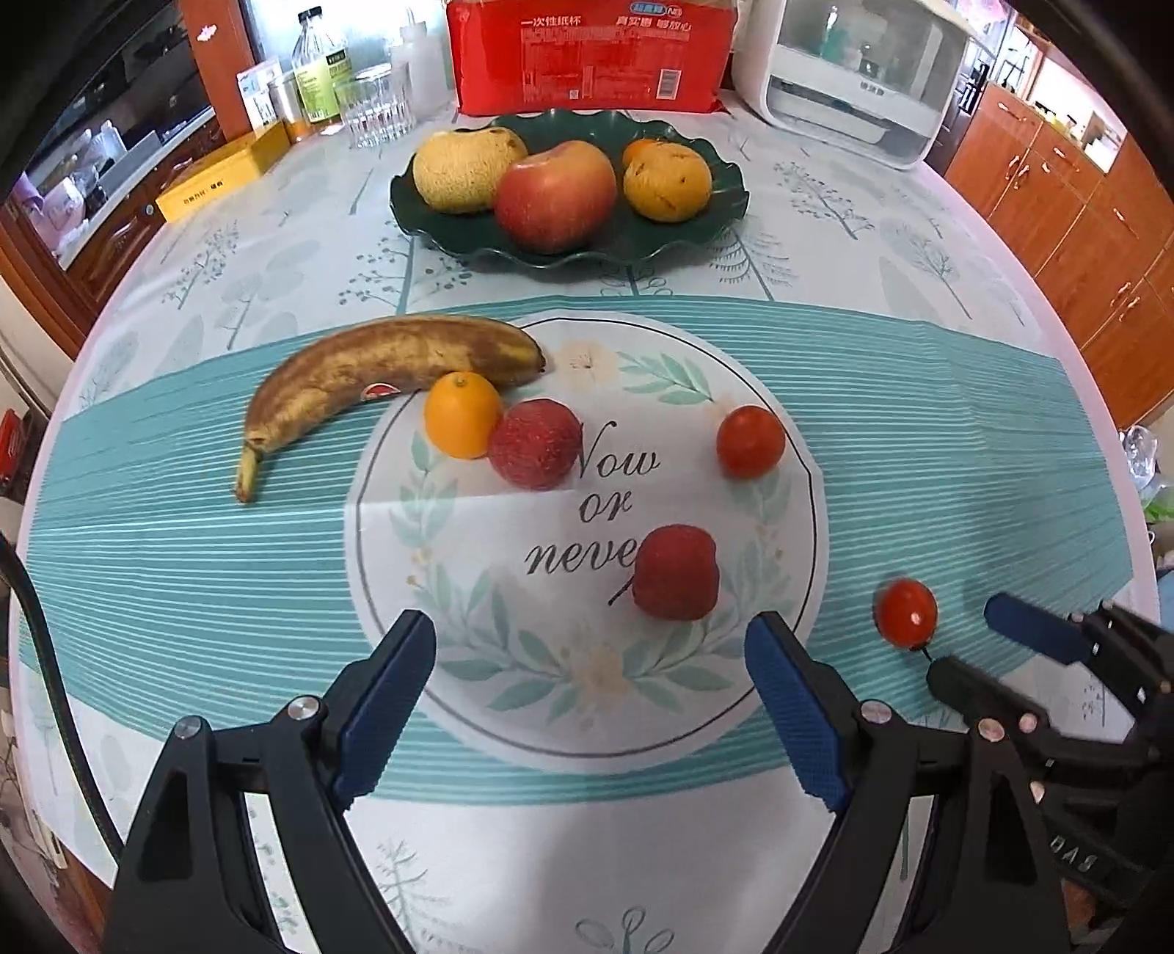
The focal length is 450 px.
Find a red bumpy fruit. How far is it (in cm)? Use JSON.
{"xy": [533, 453], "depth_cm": 15.3}
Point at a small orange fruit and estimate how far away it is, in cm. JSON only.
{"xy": [461, 414], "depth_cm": 15.6}
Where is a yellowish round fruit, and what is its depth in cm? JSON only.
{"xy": [466, 169], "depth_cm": 20.2}
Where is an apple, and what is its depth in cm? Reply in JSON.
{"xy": [555, 194], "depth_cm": 18.5}
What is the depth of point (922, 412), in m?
0.202
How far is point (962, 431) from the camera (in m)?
0.198
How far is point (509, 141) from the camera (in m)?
0.201
